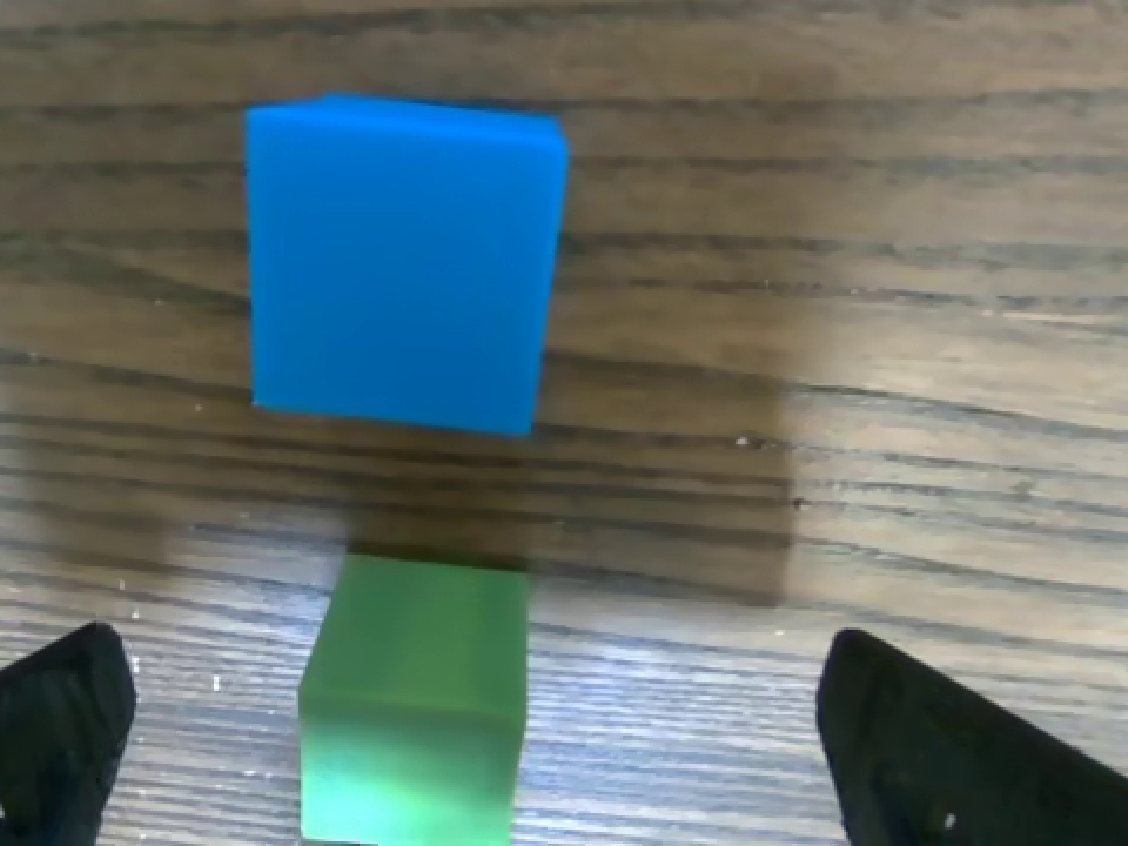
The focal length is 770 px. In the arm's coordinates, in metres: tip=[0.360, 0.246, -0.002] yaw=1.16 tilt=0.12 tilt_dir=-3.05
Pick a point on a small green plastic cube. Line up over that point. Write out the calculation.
Small green plastic cube: pixel (419, 692)
Going straight down, the gripper lands at: (471, 667)
Offset right in the picture ≈ -0.006 m
Offset up in the picture ≈ 0.004 m
Picture right, in the arm's axes = (cos(yaw), sin(yaw)) = (cos(1.16), sin(1.16)) = (0.399, 0.917)
Picture up, in the arm's axes = (-sin(yaw), cos(yaw)) = (-0.917, 0.399)
Move = offset right × picture right + offset up × picture up = -0.006 × (0.399, 0.917) + 0.004 × (-0.917, 0.399) = (-0.006, -0.004) m
Target = tip + move = (0.360, 0.246) + (-0.006, -0.004) = (0.354, 0.242) m
Length of the move = √((-0.006)² + (-0.004)²) = 0.007 m
Lined up already (within 0.02 m)? 0.007 < 0.02, so yes
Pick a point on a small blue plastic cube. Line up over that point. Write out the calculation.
Small blue plastic cube: pixel (405, 262)
Going straight down, the gripper lands at: (471, 667)
Offset right in the picture ≈ -0.006 m
Offset up in the picture ≈ 0.054 m
Picture right, in the arm's axes = (cos(yaw), sin(yaw)) = (cos(1.16), sin(1.16)) = (0.399, 0.917)
Picture up, in the arm's axes = (-sin(yaw), cos(yaw)) = (-0.917, 0.399)
Move = offset right × picture right + offset up × picture up = -0.006 × (0.399, 0.917) + 0.054 × (-0.917, 0.399) = (-0.052, 0.016) m
Target = tip + move = (0.360, 0.246) + (-0.052, 0.016) = (0.308, 0.262) m
Length of the move = √((-0.052)² + 0.016²) = 0.054 m
Lined up already (within 0.02 m)? 0.054 ≥ 0.02, so no
